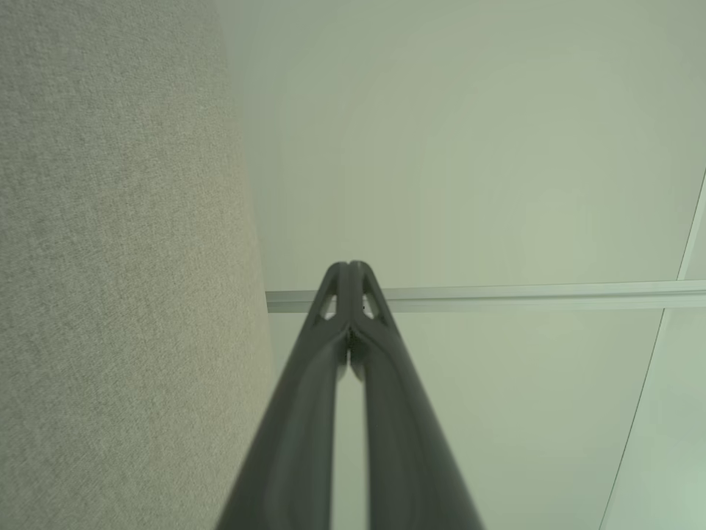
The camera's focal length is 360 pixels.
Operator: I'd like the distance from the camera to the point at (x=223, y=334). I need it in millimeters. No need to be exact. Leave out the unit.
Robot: 346
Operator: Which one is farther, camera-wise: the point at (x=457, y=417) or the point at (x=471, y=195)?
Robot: point at (x=457, y=417)
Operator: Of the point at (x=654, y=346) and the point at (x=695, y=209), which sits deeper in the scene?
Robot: point at (x=654, y=346)
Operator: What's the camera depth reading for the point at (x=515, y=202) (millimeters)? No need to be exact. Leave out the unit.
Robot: 789
